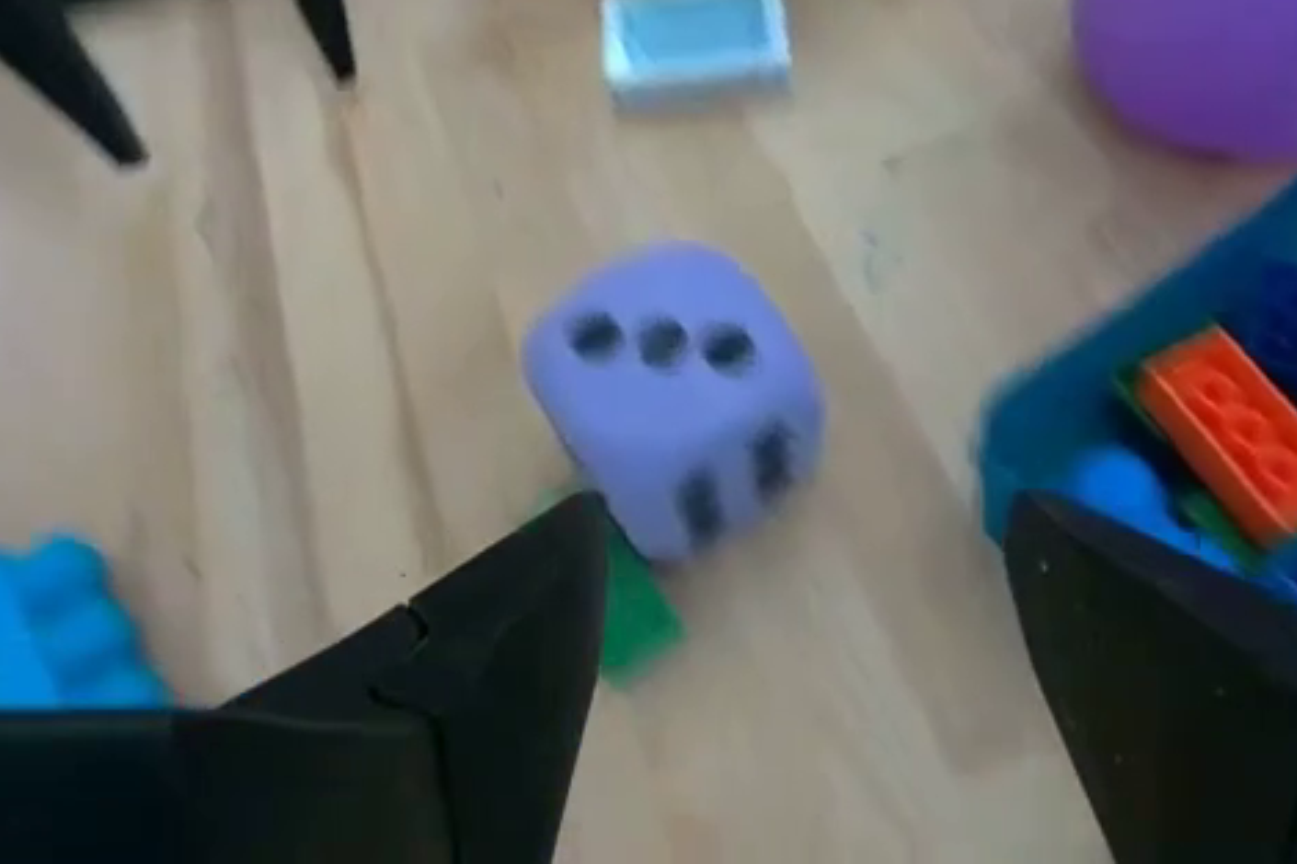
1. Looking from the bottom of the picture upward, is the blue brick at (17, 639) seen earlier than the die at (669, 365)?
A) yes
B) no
A
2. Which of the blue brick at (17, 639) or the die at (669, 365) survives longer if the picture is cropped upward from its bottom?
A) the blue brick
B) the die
B
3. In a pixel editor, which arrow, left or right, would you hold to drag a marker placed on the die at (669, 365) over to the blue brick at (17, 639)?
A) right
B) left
B
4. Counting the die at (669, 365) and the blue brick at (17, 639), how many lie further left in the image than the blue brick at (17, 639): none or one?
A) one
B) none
B
